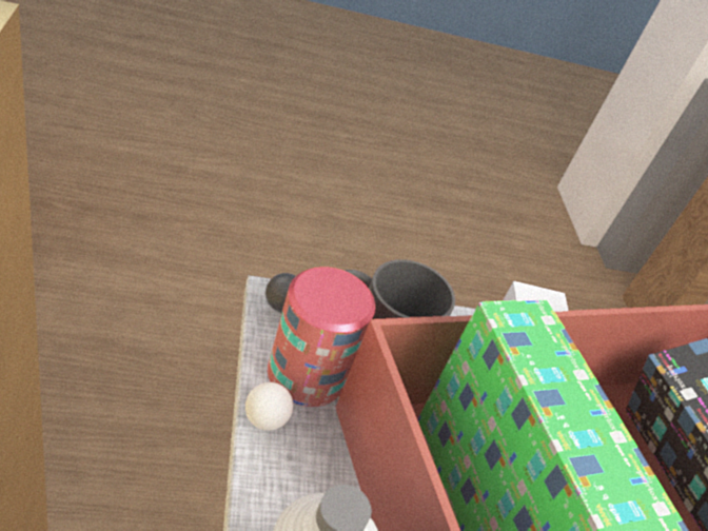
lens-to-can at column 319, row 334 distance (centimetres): 57.4
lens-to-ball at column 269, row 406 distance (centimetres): 58.8
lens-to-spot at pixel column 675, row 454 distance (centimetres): 65.9
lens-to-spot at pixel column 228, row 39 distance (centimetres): 282.3
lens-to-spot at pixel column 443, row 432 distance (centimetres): 59.7
